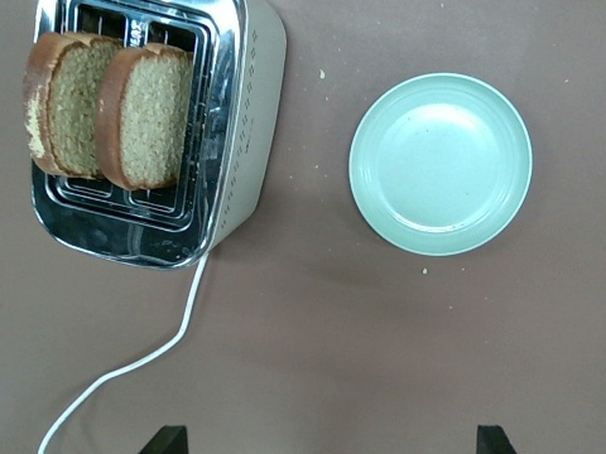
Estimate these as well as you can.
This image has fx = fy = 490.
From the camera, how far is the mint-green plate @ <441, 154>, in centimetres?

About 54.5 centimetres.

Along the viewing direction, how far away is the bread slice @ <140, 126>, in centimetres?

The depth is 34.7 centimetres.

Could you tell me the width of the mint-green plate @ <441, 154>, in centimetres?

My estimate is 19.7 centimetres.

